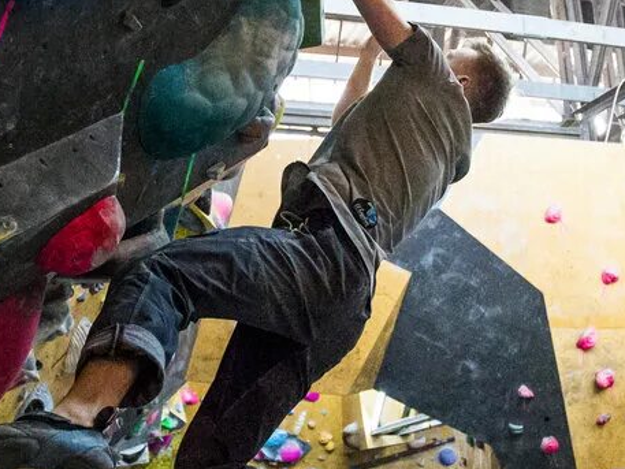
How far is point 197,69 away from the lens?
1.51 meters

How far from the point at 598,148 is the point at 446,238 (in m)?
0.95

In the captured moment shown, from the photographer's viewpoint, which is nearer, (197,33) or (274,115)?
(197,33)

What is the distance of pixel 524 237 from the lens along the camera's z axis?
496 centimetres

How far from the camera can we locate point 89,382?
147 centimetres

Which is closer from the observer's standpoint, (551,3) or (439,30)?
(551,3)

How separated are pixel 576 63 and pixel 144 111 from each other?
5.57 m

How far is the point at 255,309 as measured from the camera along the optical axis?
173 centimetres

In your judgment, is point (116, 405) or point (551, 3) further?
point (551, 3)

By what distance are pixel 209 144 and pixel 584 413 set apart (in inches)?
145

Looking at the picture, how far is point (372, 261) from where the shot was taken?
190 centimetres

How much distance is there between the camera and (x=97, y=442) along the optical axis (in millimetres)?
1409

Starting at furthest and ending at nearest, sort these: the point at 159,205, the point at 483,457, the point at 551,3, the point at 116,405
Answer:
the point at 551,3 → the point at 483,457 → the point at 159,205 → the point at 116,405

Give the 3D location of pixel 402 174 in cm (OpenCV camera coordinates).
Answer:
(18, -12, 200)

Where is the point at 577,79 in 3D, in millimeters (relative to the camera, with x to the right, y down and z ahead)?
(1720, -1013, 6601)

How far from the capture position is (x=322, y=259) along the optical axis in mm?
1809

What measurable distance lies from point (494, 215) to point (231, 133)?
3.38 meters

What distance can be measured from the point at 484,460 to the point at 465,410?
13.5 inches

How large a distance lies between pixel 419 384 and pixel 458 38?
4172mm

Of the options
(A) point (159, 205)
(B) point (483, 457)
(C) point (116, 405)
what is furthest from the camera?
(B) point (483, 457)

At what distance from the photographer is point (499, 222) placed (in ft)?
16.2

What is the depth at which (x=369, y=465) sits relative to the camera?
6856 mm

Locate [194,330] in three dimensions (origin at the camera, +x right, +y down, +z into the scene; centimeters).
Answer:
(-39, 32, 327)
